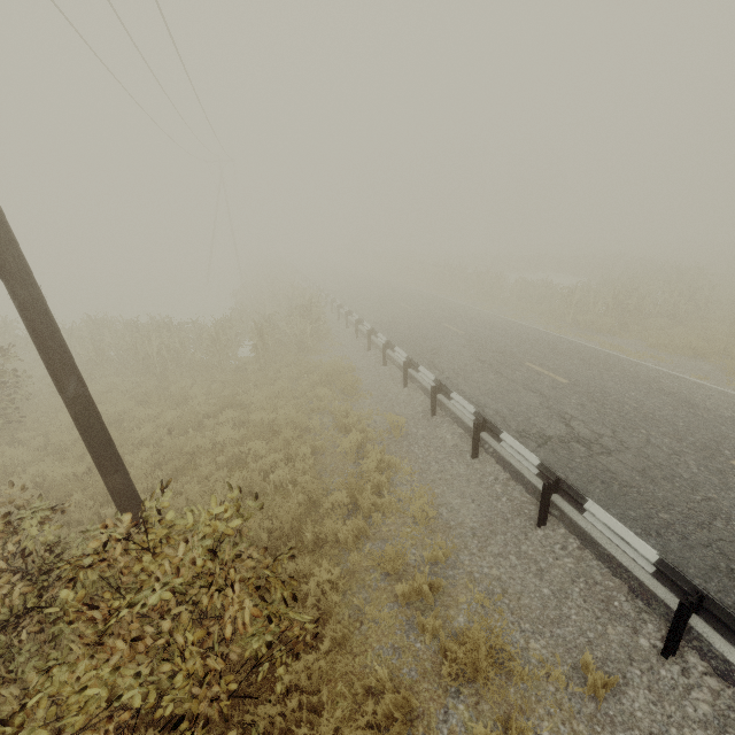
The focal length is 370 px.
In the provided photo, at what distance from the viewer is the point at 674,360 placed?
497 inches

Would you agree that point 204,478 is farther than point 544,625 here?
Yes

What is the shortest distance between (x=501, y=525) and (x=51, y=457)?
32.4ft

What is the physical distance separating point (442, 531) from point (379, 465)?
1870 millimetres

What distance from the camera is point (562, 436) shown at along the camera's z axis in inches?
316

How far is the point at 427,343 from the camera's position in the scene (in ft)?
48.6

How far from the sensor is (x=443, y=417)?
31.2 feet

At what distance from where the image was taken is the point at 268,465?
299 inches

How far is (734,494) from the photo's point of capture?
610 centimetres

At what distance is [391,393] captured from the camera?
1113cm

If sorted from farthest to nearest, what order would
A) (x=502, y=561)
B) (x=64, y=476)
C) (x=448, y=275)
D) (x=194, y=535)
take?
(x=448, y=275), (x=64, y=476), (x=502, y=561), (x=194, y=535)

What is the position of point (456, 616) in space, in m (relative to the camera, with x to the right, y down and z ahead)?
(1.14, 3.18, 4.70)

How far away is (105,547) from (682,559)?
688cm

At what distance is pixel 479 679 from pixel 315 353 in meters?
12.2

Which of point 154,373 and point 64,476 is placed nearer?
point 64,476

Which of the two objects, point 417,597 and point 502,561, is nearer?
point 417,597

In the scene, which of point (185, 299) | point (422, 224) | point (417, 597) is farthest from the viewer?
point (422, 224)

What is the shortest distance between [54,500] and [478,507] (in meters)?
7.83

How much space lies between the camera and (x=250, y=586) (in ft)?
11.5

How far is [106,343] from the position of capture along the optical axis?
13.4 meters

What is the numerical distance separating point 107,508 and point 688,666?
8.85 meters

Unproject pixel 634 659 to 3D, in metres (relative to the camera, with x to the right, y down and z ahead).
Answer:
(3.01, 3.29, 4.14)
